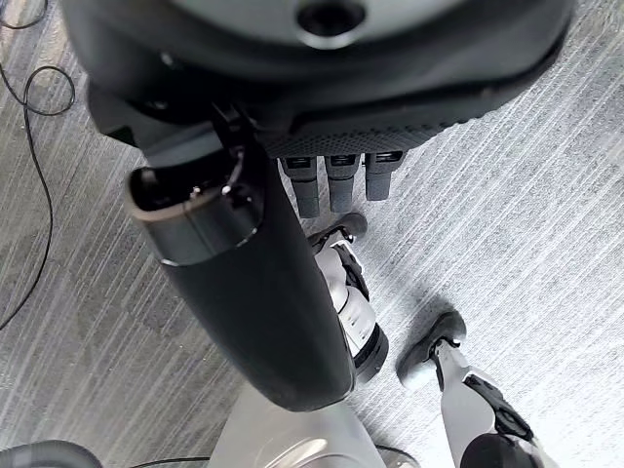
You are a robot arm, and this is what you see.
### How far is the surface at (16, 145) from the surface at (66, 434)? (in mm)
762mm

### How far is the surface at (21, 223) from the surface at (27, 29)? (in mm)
401mm

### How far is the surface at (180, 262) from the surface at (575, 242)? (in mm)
729mm

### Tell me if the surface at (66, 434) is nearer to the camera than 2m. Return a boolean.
true

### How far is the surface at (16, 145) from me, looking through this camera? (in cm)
61.7cm

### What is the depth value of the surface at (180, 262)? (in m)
0.065m

